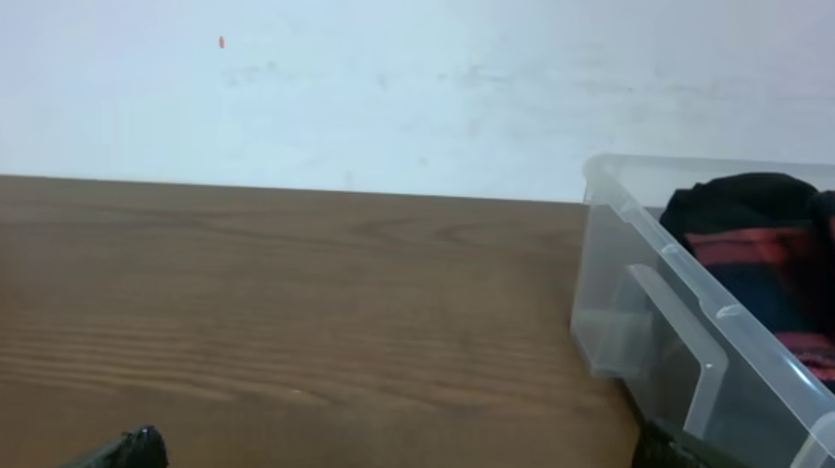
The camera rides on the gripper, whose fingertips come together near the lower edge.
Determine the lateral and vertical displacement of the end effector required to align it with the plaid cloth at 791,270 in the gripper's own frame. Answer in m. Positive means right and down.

(+0.205, +0.035)

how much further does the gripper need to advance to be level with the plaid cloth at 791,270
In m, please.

0.155

